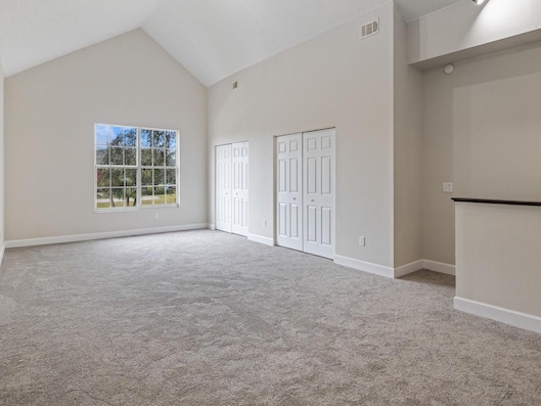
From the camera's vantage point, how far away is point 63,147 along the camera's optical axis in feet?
22.4

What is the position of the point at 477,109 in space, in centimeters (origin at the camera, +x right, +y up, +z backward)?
(253, 114, -416)

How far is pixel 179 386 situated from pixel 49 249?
5.25 m

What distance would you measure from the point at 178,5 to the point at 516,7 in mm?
5188

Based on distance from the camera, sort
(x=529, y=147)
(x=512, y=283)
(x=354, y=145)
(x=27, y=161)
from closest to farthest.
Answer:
(x=512, y=283) → (x=529, y=147) → (x=354, y=145) → (x=27, y=161)

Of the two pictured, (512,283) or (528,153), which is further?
(528,153)

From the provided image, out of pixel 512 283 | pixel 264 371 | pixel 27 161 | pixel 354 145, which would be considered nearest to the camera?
pixel 264 371

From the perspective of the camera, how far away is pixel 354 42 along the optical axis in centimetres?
469

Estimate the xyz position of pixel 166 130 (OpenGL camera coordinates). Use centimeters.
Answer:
(-235, 165, -798)

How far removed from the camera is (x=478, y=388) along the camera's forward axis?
210 cm

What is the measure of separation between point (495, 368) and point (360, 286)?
5.91ft

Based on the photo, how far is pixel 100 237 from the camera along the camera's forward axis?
23.7 feet

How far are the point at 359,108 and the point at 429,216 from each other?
175cm

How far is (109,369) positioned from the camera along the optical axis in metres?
2.37

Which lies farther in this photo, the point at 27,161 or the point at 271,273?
the point at 27,161

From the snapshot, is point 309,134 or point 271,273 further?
point 309,134

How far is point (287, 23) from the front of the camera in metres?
5.28

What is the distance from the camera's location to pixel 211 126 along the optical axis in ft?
27.2

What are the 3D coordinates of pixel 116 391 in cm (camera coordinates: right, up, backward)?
(-90, -109, -213)

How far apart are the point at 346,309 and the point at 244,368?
134 cm

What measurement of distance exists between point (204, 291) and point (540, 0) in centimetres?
453

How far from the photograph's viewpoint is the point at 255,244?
6.48 metres

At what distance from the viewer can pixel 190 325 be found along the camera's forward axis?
304 centimetres
